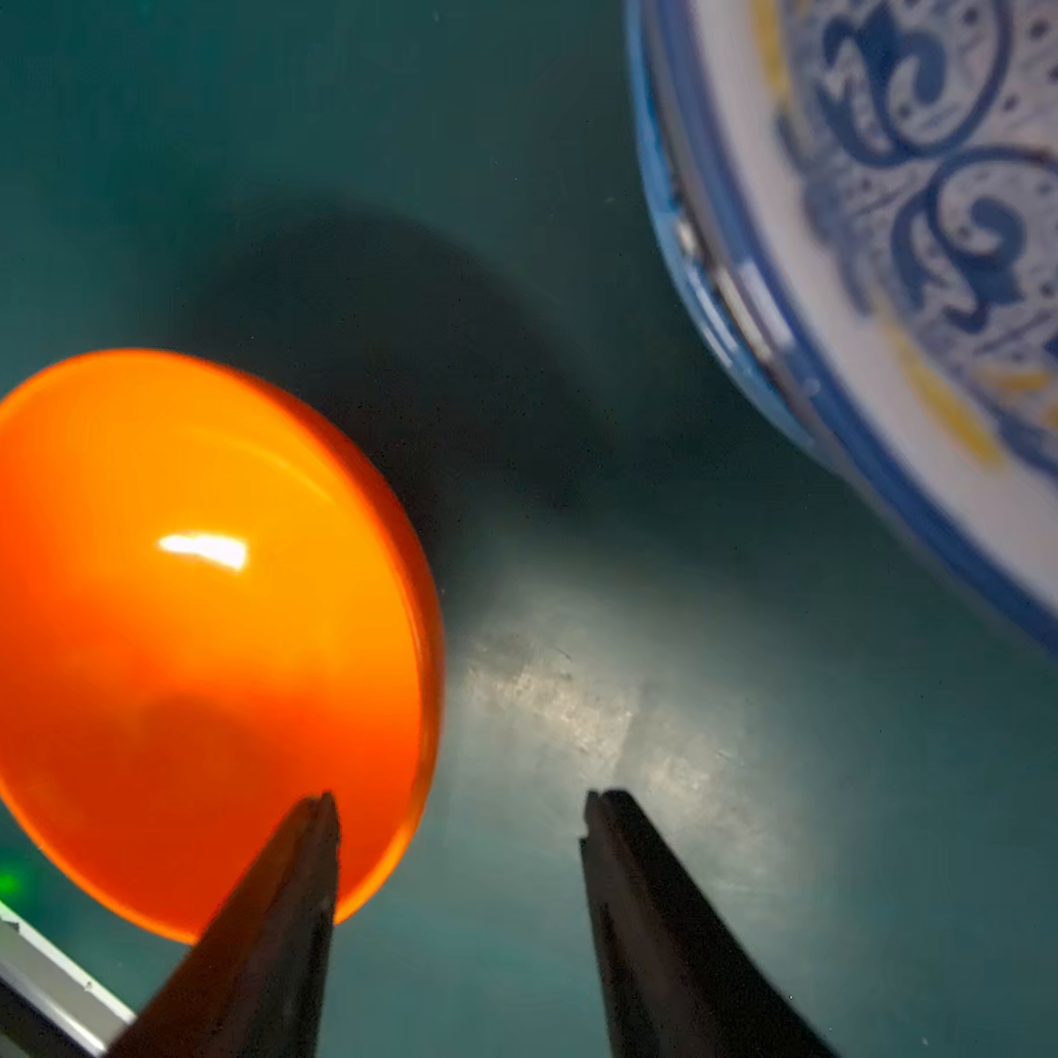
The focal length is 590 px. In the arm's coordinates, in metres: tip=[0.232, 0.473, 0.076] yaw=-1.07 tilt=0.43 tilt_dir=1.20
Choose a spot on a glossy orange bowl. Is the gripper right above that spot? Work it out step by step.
Glossy orange bowl: at (169, 623)
Spot straight below the gripper: (533, 684)
Offset right in the picture ≈ -0.088 m
Offset up in the picture ≈ 0.015 m
Picture right, in the arm's axes = (cos(yaw), sin(yaw)) = (cos(-1.07), sin(-1.07)) = (0.480, -0.877)
Picture up, in the arm's axes = (-sin(yaw), cos(yaw)) = (0.877, 0.480)
Move = offset right × picture right + offset up × picture up = -0.088 × (0.480, -0.877) + 0.015 × (0.877, 0.480) = (-0.029, 0.084) m
Target = tip + move = (0.232, 0.473) + (-0.029, 0.084) = (0.203, 0.557) m
Length of the move = √((-0.029)² + 0.084²) = 0.089 m
Lined up (within 0.02 m)? 0.089 ≥ 0.02, so no
